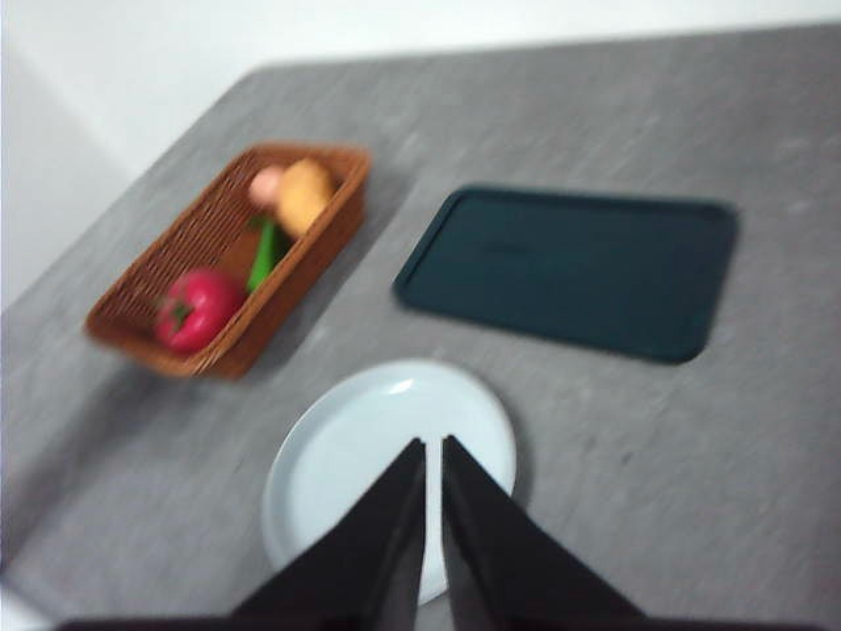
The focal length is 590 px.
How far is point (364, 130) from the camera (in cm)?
74.8
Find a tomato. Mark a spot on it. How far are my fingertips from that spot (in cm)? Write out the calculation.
Where the fingertips would meet: pixel (435, 456), depth ~ 12.3 cm
Tomato: pixel (200, 303), depth ~ 52.1 cm
Ahead = object depth - fingertip depth = 52.1 - 12.3 = 39.8 cm
Right of the fingertips ~ -20.3 cm
Down from the fingertips ~ -3.9 cm
Total distance = sqrt(ahead**2 + right**2 + down**2) = sqrt(39.8**2 + (-20.3)**2 + (-3.9)**2) = 44.8 cm
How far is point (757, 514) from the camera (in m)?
0.340
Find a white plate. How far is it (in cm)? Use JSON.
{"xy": [346, 439], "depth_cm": 45.7}
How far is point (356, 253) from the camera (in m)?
0.600
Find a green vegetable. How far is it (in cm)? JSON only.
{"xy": [276, 243], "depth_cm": 59.9}
